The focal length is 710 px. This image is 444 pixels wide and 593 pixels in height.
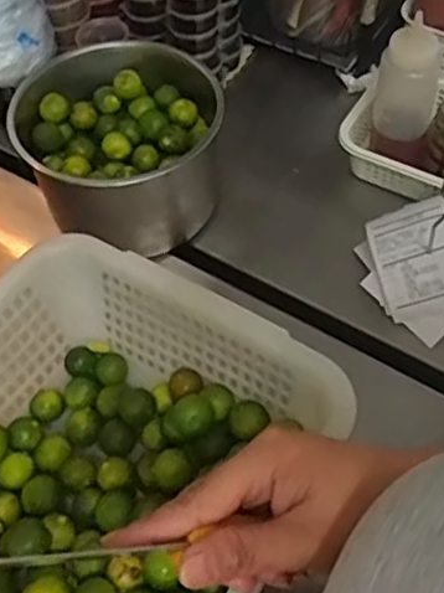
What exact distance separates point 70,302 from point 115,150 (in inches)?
5.75

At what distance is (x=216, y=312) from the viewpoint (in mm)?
483

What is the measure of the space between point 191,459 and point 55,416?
0.395 ft

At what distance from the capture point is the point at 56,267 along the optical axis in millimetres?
534

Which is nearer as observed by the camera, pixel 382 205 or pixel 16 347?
pixel 16 347

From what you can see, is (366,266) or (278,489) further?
(366,266)

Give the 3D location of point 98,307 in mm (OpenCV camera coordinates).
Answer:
(-95, 7, 555)

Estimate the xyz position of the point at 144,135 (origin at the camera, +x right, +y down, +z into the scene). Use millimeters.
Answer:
(-70, -144, 629)

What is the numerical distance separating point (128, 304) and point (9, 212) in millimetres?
223

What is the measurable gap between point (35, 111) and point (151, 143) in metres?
0.10

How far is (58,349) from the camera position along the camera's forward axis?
0.57m

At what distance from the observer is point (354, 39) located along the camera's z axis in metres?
0.71

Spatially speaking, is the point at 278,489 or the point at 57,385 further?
the point at 57,385

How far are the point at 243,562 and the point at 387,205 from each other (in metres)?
0.43

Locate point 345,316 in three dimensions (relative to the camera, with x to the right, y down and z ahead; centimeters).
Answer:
(10.4, 1.7, 59.9)

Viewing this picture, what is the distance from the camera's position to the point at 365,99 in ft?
2.01

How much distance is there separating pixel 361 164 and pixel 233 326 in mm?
262

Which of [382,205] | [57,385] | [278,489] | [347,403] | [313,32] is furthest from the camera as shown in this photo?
[313,32]

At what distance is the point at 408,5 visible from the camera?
644 mm

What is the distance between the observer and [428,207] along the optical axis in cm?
58.5

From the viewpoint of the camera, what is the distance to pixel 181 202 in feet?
2.00

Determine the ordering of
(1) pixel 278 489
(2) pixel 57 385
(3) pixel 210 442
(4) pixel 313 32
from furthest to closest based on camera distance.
1. (4) pixel 313 32
2. (2) pixel 57 385
3. (3) pixel 210 442
4. (1) pixel 278 489

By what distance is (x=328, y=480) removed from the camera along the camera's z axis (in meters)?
0.32
